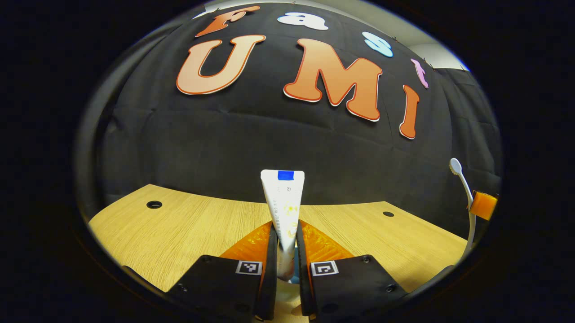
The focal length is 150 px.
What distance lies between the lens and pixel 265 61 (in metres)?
0.35

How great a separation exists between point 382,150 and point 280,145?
0.44 meters

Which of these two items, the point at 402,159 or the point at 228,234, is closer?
the point at 228,234

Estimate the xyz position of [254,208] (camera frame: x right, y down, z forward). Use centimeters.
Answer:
(-11.4, 16.3, 46.5)

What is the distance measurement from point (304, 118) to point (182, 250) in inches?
21.01

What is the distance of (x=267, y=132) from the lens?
43.2 cm

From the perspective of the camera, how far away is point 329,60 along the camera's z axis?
372 mm

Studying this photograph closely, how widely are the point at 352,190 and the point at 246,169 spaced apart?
437 mm

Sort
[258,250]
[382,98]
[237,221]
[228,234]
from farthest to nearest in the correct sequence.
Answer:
[382,98]
[237,221]
[228,234]
[258,250]

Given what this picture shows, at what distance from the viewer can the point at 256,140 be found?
43.4 cm

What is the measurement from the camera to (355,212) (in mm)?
513

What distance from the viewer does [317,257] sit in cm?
7.6

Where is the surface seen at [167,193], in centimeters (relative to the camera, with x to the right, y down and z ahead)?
(-45.8, 11.5, 39.8)

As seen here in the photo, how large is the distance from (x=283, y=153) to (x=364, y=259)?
0.42 meters

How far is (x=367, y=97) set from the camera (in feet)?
1.43

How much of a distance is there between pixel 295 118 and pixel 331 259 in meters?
0.43

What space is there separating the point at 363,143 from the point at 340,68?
0.34 meters

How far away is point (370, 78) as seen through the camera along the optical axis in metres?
0.41

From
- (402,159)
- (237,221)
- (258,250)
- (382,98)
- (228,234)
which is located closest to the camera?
(258,250)

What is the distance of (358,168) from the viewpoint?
20.82 inches

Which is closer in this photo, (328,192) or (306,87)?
(306,87)

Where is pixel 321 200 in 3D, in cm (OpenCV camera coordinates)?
(13.6, 15.3, 54.8)
